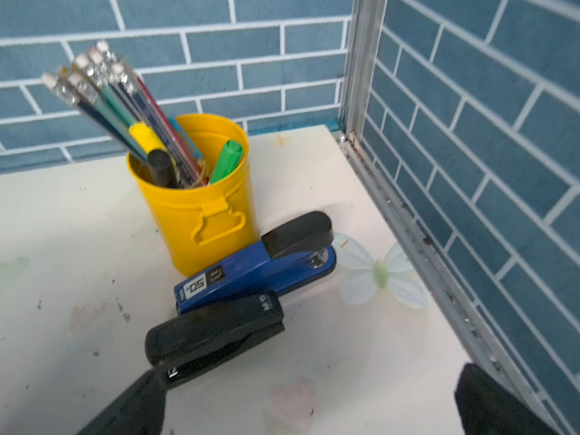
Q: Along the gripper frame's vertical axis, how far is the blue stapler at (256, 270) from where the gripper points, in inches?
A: down: 2.7
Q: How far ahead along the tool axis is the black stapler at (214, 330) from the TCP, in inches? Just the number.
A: 3.7
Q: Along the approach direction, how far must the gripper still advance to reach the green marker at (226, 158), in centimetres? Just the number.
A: 14.5
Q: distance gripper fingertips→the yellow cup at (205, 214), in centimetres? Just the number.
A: 14.9
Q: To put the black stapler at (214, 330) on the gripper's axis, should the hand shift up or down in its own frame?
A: down
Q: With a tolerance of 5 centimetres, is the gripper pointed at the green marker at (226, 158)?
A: no
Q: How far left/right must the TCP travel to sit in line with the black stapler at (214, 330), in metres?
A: left: 0.064
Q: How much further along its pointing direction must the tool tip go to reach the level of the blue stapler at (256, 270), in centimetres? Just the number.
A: 14.0
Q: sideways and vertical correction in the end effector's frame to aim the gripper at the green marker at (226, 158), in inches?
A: left: 2.2 / up: 0.8
